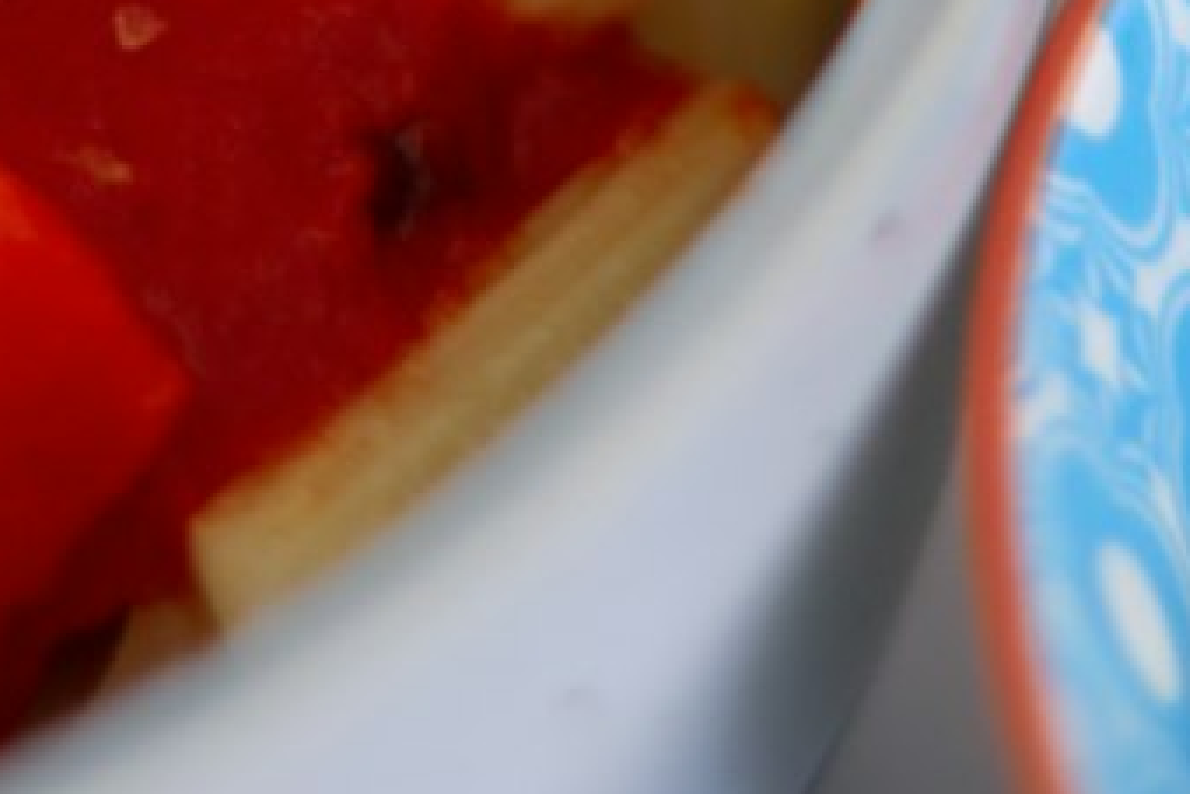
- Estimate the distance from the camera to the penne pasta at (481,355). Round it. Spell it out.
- twenty-eight centimetres
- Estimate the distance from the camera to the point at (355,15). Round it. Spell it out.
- twenty-nine centimetres
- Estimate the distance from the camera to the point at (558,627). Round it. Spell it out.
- twenty-six centimetres
